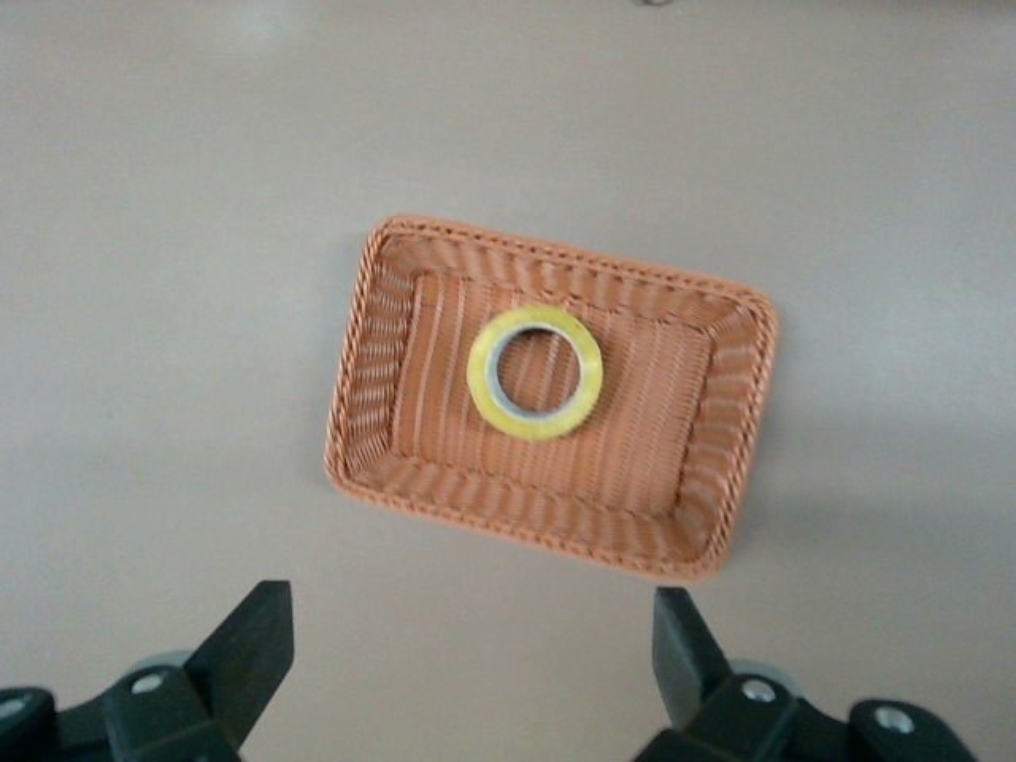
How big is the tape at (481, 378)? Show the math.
True size ≈ 11.9 cm
Opposite edges: (535, 305), (535, 440)
Apparent size = 440 - 305 = 135 px
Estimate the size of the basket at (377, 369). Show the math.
True size ≈ 34.7 cm
Opposite edges: (341, 353), (754, 442)
Apparent size = √((754 - 341)² + (442 - 353)²) = 422 px
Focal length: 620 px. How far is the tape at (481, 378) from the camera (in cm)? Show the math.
Depth = focal length · true size / apparent size = 620 · 11.9 / 135 = 54.7 cm
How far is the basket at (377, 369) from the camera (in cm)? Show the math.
Depth = focal length · true size / apparent size = 620 · 34.7 / 422 = 51.0 cm
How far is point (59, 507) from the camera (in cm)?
62.6
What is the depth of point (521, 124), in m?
0.56
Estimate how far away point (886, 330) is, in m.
0.53
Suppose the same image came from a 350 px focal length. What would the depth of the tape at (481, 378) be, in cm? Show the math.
Depth = focal length · true size / apparent size = 350 · 11.9 / 135 = 30.9 cm
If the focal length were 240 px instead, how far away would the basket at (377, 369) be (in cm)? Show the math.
Depth = focal length · true size / apparent size = 240 · 34.7 / 422 = 19.7 cm
